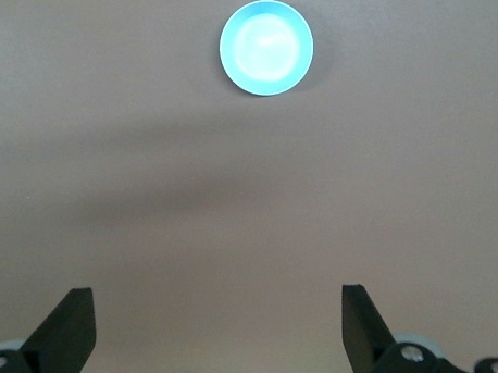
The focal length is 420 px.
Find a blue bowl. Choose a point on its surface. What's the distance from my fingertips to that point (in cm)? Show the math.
Where the fingertips would meet: pixel (218, 293), depth ~ 16.4 cm
Blue bowl: pixel (268, 48), depth ~ 57.7 cm
Forward = object depth - fingertip depth = 57.7 - 16.4 = 41.3 cm
Right of the fingertips ~ 4.0 cm
Down from the fingertips ~ -18.5 cm
Distance = sqrt(forward**2 + right**2 + down**2) = sqrt(41.3**2 + 4.0**2 + (-18.5)**2) = 45.4 cm
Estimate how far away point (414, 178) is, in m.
0.610
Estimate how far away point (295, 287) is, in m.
0.650
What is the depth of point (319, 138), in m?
0.603
